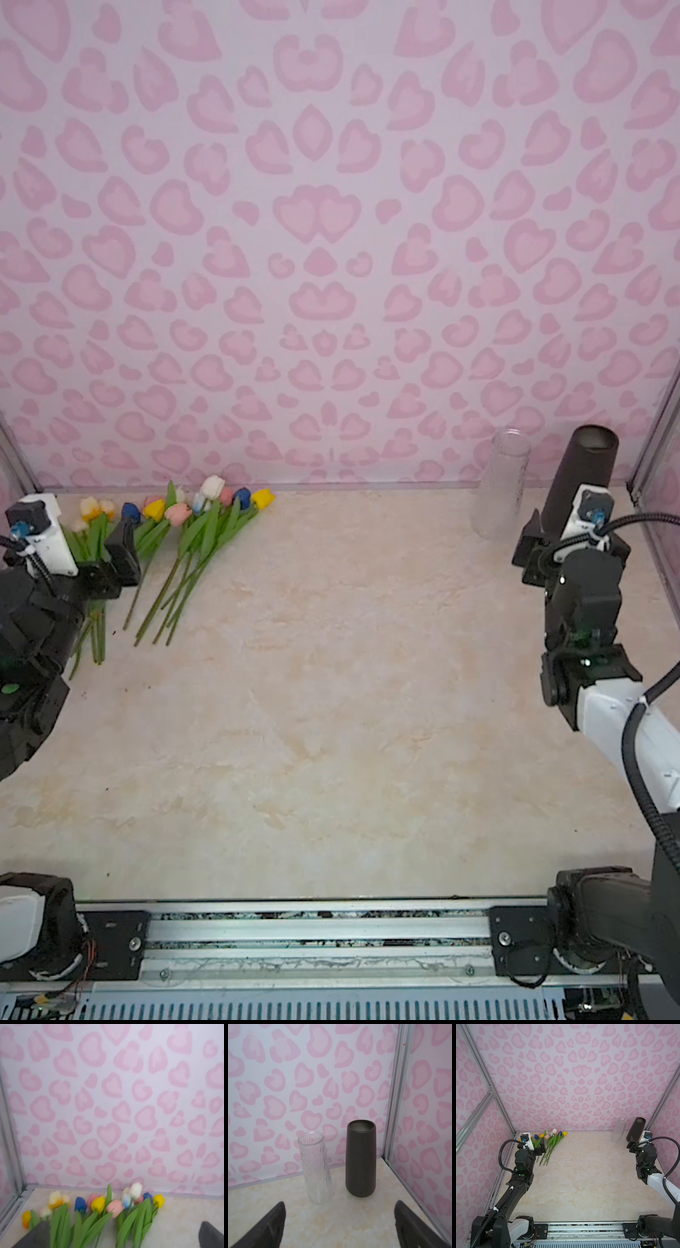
would 20 inches of forward travel leave the gripper short of the flowers at (98, 1219)
a. No b. Yes
Answer: a. No
how much do we shift the wrist sideways to center the fingers on the flowers at (98, 1219)
a. right 2.3 inches b. left 2.3 inches
Answer: b. left 2.3 inches
